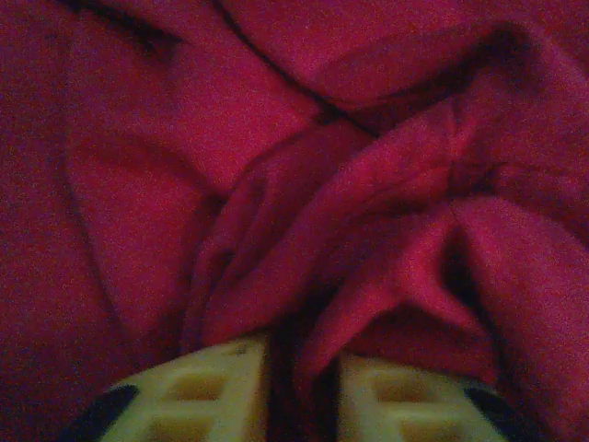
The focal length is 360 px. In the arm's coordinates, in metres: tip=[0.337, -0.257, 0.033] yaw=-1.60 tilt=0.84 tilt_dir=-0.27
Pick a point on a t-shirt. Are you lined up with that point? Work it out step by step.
T-shirt: pixel (276, 138)
Where the gripper would land, going straight down: (299, 352)
Gap right in the image ≈ -0.010 m
Gap up in the image ≈ 0.058 m
Image right, in the arm's axes = (cos(yaw), sin(yaw)) = (cos(-1.60), sin(-1.60)) = (-0.029, -1.000)
Image up, in the arm's axes = (-sin(yaw), cos(yaw)) = (1.000, -0.029)
Move = gap right * image right + gap up * image up = -0.010 * (-0.029, -1.000) + 0.058 * (1.000, -0.029) = (0.058, 0.008) m
New position = tip + move = (0.337, -0.257) + (0.058, 0.008) = (0.395, -0.249) m
Length of the move = sqrt(0.058^2 + 0.008^2) = 0.059 m
Lined up (within 0.02 m)? 0.059 >= 0.02, so no
